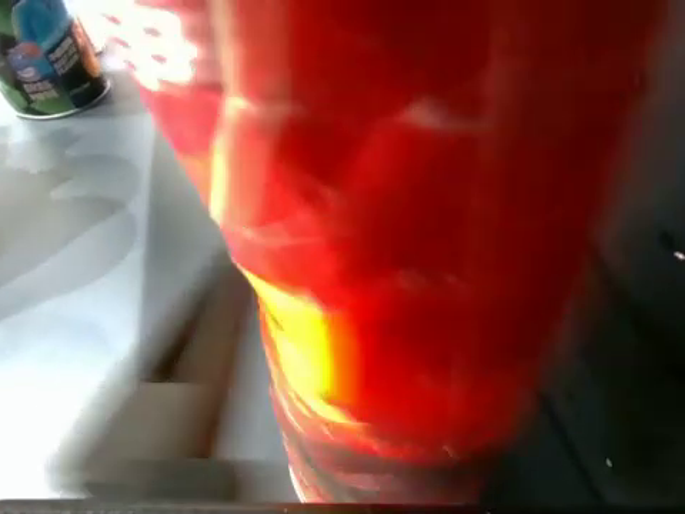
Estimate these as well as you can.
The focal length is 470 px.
the spot at [44, 403] vs the spot at [605, 491] farther: The spot at [44, 403].
the spot at [23, 193] vs the spot at [597, 457] farther: The spot at [23, 193].
the spot at [662, 199] vs the spot at [126, 356] farther: The spot at [126, 356].
the spot at [74, 303] observed depth: 23.5 cm.
d(the spot at [126, 356], the spot at [74, 303]): 4.6 cm.
measured distance the spot at [605, 491] to the spot at [662, 199]: 10.5 cm.
